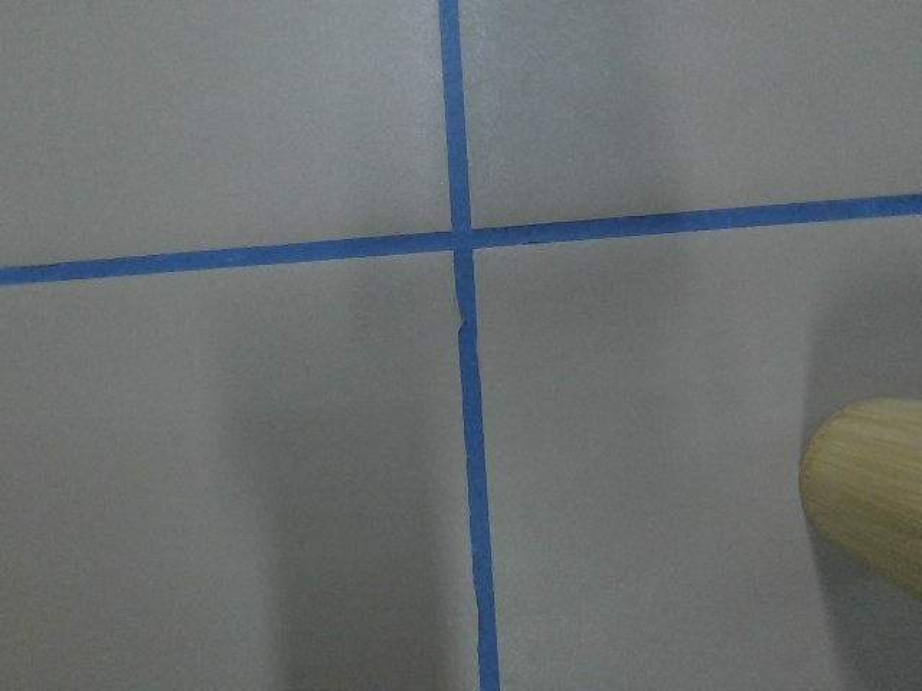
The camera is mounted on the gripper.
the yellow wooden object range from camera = 0.28 metres
